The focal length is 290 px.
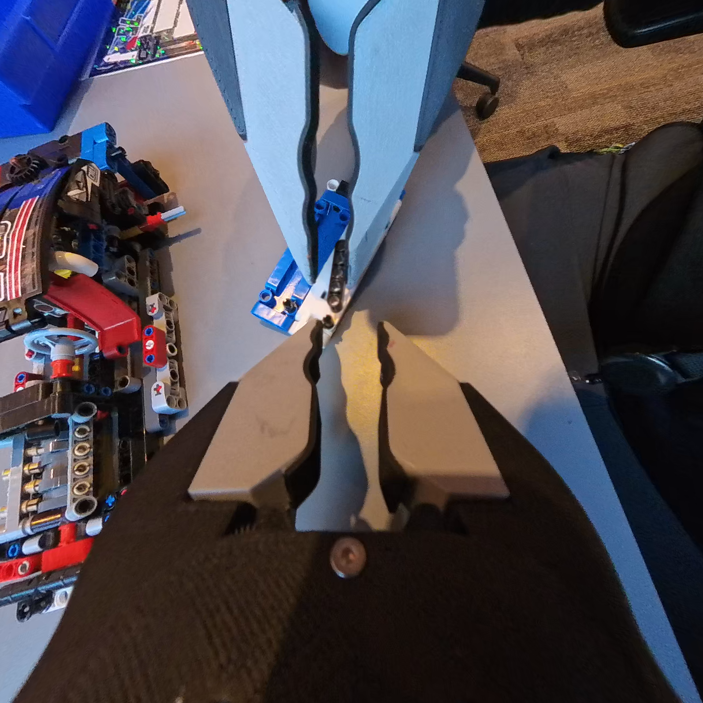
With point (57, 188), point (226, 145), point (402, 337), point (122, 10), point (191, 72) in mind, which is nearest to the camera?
point (402, 337)

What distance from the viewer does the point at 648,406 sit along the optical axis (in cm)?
18.3

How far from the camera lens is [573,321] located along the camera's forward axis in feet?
0.741

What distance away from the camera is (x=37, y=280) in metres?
0.118

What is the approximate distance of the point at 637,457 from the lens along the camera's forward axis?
7.80 inches

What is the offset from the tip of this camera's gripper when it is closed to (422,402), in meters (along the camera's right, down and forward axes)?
(0.021, 0.030, -0.066)

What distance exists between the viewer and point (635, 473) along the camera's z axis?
19.7 centimetres

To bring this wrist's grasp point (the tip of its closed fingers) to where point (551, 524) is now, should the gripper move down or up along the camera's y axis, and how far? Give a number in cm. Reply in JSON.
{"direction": "down", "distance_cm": 4.9}

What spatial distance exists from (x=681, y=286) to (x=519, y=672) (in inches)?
8.56

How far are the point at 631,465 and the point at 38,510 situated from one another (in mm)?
332

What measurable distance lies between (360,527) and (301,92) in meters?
0.175

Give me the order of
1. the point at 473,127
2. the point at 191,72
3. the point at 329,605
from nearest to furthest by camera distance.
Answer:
1. the point at 329,605
2. the point at 191,72
3. the point at 473,127

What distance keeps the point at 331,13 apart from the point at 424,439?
15.4 centimetres

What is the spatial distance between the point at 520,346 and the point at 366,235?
93mm

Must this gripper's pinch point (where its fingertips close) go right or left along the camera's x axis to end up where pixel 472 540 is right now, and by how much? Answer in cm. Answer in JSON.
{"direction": "right", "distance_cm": 2.2}

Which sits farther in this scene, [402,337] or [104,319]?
[104,319]

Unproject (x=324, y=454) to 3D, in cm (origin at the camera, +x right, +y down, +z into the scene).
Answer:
(-1.3, 5.2, 14.7)

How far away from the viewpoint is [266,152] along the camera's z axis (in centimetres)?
11.4

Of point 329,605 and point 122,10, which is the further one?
point 122,10

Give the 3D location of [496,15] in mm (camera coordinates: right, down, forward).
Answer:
(103, -239, 210)

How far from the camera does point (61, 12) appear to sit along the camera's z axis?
0.841 ft

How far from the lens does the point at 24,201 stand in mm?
136

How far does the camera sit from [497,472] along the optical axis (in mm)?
68

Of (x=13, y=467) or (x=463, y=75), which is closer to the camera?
(x=13, y=467)

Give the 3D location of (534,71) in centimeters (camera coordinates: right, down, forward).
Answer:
(65.2, -99.9, 105.2)

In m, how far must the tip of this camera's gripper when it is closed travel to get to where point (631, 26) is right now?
0.316

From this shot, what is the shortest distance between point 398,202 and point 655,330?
0.168 m
